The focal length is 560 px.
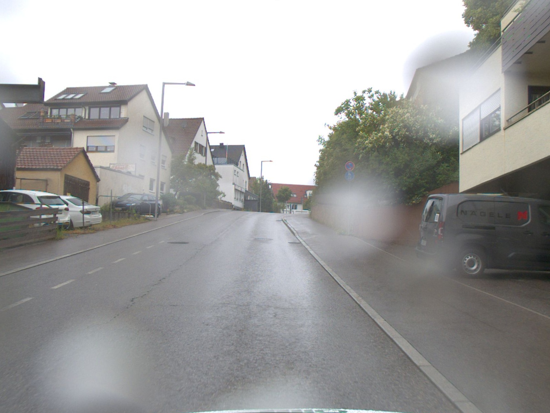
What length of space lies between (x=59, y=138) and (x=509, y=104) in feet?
142

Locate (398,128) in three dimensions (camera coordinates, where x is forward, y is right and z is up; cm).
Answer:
(2477, 554, 331)

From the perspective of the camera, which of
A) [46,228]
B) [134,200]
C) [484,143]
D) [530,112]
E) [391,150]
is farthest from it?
[134,200]

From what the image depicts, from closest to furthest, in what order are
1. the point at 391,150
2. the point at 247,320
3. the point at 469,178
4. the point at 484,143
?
the point at 247,320
the point at 484,143
the point at 469,178
the point at 391,150

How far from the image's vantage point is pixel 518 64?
651 inches

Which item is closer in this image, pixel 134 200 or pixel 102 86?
pixel 134 200

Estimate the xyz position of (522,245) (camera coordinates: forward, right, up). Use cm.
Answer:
(1240, 553, -82)

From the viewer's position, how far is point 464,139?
2120 centimetres

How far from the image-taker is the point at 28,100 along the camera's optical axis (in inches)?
727

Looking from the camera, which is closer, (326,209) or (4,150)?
(4,150)

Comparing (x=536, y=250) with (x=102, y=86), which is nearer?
(x=536, y=250)

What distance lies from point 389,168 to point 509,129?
8363 mm

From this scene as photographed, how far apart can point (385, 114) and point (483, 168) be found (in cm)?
904

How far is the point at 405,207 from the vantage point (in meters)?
25.0

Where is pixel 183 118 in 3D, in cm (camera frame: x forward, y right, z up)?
(7377, -1224, 1111)

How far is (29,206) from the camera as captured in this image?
1763 cm

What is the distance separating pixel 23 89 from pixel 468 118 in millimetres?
15810

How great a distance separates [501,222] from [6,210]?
13.8 m

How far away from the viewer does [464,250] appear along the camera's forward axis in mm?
12343

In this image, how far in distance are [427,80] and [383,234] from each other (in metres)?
19.5

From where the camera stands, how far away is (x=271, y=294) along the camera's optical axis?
9.26 meters

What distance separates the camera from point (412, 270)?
12.8 metres

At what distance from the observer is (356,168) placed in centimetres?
2709
